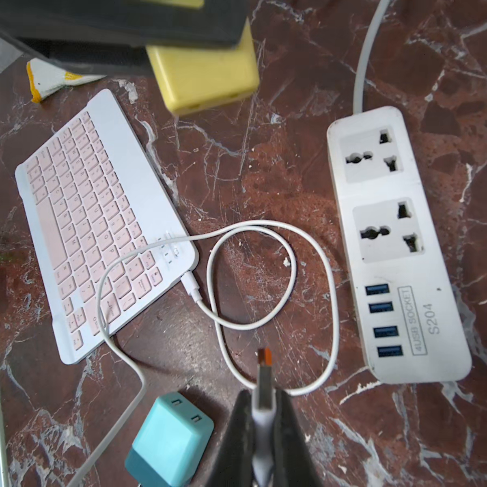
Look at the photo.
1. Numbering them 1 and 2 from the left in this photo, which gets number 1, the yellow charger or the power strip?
the yellow charger
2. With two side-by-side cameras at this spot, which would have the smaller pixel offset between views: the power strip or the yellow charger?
the power strip
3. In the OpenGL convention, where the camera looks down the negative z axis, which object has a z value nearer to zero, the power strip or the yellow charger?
the yellow charger
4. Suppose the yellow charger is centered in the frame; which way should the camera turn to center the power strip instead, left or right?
right
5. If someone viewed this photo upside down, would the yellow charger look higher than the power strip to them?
no
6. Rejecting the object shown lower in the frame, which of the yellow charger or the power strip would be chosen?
the yellow charger
